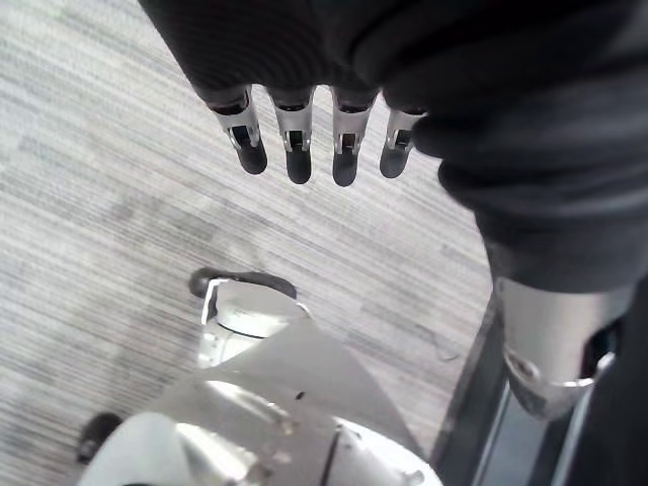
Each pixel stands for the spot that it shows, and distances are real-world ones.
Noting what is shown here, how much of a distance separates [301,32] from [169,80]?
2.044 ft

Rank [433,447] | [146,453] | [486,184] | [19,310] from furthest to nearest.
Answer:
1. [433,447]
2. [19,310]
3. [146,453]
4. [486,184]

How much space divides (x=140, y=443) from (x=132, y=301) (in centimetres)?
47.0

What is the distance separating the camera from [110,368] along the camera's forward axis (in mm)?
494

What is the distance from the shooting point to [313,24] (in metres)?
0.066

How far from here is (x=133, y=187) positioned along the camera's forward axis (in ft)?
1.728

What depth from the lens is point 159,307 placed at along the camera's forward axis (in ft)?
1.701

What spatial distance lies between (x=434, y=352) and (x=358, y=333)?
0.166m

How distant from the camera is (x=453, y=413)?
2.030ft

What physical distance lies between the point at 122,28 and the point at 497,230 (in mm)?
740

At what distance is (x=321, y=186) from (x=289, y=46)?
21.18 inches

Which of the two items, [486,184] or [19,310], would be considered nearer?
[486,184]

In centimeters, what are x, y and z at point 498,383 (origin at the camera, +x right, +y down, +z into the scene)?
(29.1, 23.1, 54.0)

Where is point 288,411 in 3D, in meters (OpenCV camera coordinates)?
(-0.019, 0.069, 0.134)

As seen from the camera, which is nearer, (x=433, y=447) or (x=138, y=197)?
(x=138, y=197)

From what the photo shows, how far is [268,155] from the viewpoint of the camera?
587 millimetres

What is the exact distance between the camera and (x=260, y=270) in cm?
56.3

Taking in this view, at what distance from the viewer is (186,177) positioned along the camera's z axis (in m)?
0.548

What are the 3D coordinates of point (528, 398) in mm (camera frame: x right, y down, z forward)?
(61, 46, 97)

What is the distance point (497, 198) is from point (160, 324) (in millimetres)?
571

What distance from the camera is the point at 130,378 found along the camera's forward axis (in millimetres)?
499

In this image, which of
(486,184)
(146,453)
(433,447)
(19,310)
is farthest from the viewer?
(433,447)

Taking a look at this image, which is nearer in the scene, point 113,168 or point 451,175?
point 451,175
